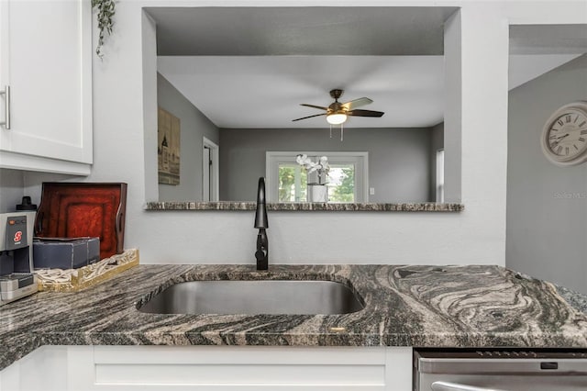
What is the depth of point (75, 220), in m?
1.259
